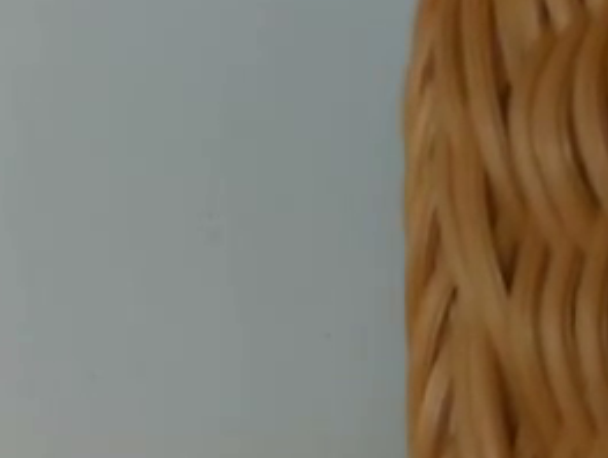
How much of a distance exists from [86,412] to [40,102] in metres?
0.067

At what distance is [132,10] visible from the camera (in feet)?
1.048

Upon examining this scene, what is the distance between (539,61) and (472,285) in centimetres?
2.4

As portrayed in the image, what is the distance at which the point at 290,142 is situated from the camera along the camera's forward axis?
1.107 feet

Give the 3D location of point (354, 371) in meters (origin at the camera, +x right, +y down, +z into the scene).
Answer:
(0.012, 0.034, 0.336)

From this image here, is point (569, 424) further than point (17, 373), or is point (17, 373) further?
point (17, 373)

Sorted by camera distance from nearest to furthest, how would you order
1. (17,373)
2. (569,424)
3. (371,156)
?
(569,424) → (17,373) → (371,156)

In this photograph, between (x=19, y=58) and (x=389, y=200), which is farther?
(x=389, y=200)

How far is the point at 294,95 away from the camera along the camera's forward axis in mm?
341

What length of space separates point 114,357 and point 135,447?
0.065 ft

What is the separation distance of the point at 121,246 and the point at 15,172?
1.11 inches

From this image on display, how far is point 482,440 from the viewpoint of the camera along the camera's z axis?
0.479 ft

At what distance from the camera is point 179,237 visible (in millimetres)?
316

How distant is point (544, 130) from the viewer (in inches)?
5.61

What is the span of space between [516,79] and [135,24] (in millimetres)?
183

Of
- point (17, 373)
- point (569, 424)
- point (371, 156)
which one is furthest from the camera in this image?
point (371, 156)

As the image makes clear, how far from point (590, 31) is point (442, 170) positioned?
23 mm

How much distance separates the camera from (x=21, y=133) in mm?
298

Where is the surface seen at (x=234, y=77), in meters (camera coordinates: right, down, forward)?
(-0.016, -0.035, 0.332)

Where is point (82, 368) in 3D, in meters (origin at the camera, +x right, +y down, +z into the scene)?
(-0.047, 0.029, 0.296)

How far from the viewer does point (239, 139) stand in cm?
32.9

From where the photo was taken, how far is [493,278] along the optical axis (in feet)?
0.482

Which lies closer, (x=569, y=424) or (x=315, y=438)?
(x=569, y=424)
